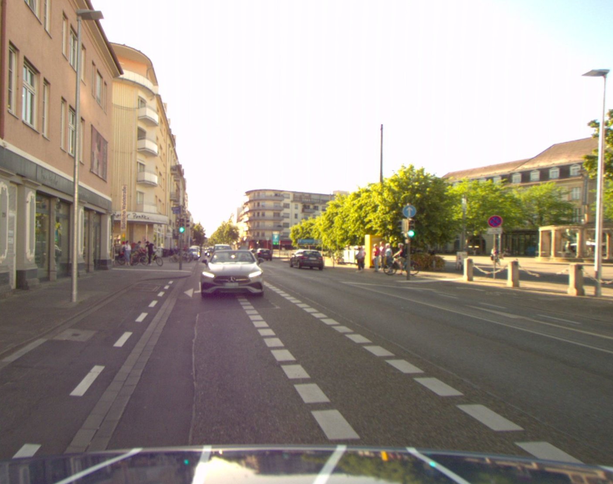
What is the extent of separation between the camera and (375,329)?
8.31 meters

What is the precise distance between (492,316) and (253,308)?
6060mm

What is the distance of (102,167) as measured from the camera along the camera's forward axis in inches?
704

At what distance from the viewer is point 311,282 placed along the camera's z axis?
60.1 ft

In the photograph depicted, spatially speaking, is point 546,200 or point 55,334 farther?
point 546,200

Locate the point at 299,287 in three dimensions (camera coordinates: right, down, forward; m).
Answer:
(-0.42, 1.78, 15.86)

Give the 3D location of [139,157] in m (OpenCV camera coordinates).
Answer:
(-16.24, -8.25, 36.11)

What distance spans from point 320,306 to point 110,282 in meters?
8.51

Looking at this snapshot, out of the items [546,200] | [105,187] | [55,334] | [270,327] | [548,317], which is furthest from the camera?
[546,200]

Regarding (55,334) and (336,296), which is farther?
(336,296)

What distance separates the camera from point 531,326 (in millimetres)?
10249

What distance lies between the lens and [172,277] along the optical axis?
17.7 meters

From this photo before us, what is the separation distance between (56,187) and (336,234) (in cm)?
3155

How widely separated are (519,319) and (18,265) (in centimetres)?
1336

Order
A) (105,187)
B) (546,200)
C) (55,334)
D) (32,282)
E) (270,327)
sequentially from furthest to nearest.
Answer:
(546,200) > (105,187) > (32,282) > (270,327) > (55,334)

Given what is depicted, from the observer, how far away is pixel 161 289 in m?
13.6

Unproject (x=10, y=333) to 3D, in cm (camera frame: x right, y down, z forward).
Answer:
(-505, 159, 579)

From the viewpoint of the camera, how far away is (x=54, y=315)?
757cm

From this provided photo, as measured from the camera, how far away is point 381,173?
107 feet

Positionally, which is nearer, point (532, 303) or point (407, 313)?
point (407, 313)

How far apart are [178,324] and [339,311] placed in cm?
405

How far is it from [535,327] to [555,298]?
267 inches

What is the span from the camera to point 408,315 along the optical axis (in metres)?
10.3
